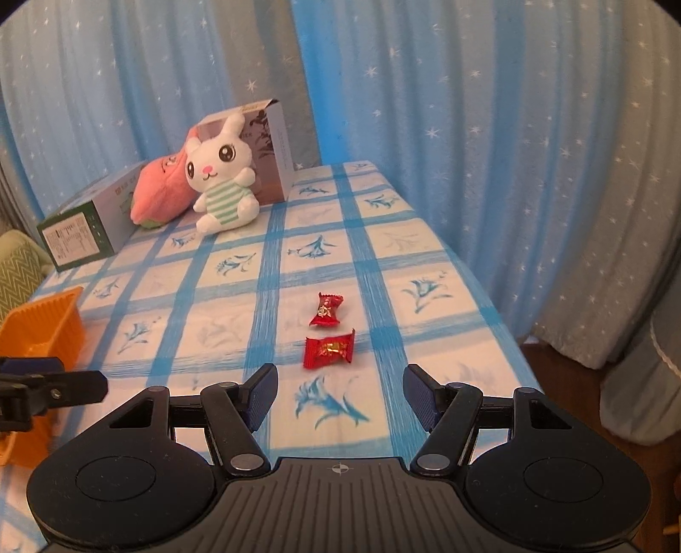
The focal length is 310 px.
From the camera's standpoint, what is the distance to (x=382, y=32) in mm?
502

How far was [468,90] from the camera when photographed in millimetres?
533

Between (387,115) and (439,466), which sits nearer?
(439,466)

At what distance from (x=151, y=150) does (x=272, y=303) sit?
2.546 feet

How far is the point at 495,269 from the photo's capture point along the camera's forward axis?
0.859 m

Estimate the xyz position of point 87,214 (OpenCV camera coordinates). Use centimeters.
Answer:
(-48.6, -15.6, 46.0)

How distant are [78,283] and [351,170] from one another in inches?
24.36

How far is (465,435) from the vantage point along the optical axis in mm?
66

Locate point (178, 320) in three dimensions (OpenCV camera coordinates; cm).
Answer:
(-19.6, 3.2, 35.4)

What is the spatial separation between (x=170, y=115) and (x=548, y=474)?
0.953 meters

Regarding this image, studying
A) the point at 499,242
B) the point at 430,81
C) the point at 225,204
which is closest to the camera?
the point at 225,204

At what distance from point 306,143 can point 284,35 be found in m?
0.276

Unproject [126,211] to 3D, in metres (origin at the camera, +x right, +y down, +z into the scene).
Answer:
(-0.461, -0.182, 0.564)

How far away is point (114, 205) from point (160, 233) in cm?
13.0

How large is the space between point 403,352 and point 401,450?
0.095 meters

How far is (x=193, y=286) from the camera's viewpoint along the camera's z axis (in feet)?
1.315

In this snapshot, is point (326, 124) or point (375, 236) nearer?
point (375, 236)

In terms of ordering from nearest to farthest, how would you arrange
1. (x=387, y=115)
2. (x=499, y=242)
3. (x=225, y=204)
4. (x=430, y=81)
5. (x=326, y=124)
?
(x=225, y=204) → (x=430, y=81) → (x=387, y=115) → (x=326, y=124) → (x=499, y=242)

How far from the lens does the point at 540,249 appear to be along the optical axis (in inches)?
31.56

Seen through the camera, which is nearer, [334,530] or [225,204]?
[334,530]

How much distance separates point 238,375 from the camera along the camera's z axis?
11.24 inches

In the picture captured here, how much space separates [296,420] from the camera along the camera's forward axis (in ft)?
0.803

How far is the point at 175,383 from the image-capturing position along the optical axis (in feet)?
0.932
